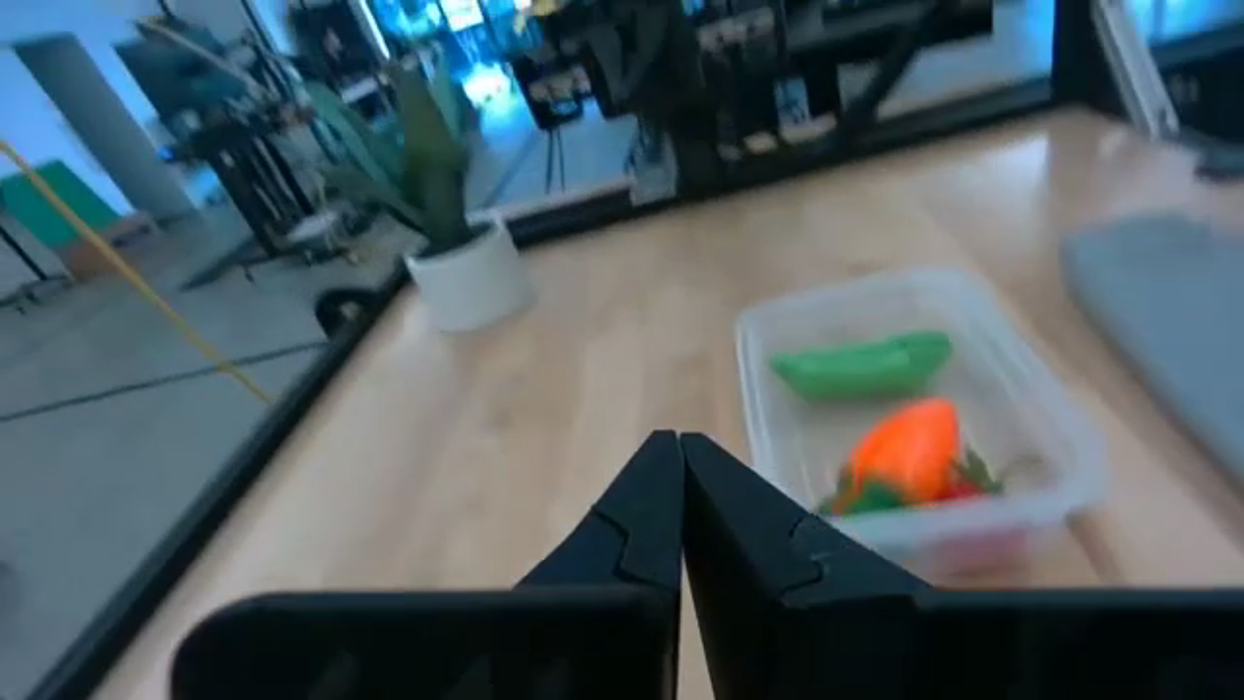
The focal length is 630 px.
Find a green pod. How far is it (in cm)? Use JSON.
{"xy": [887, 368], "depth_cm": 33.0}
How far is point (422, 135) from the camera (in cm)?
48.8
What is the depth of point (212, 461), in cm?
217.6
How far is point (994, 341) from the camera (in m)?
0.287
